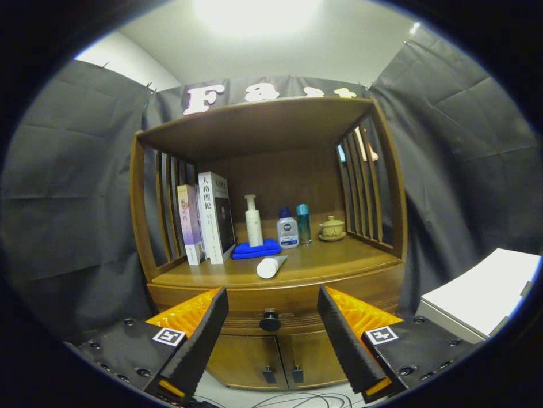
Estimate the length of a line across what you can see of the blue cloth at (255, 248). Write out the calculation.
True span ≈ 12.7 cm
Endpoints: (234, 251), (279, 245)
Apparent span = √((279 - 234)² + (251 - 245)²) = 45 px
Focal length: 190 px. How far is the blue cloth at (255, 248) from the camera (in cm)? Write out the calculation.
Depth = focal length · true span / apparent span = 190 · 12.7 / 45 = 53.6 cm
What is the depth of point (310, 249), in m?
0.517
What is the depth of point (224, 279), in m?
0.350
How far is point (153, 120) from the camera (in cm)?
88.8
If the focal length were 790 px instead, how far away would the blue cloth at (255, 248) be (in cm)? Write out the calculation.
Depth = focal length · true span / apparent span = 790 · 12.7 / 45 = 223.0 cm
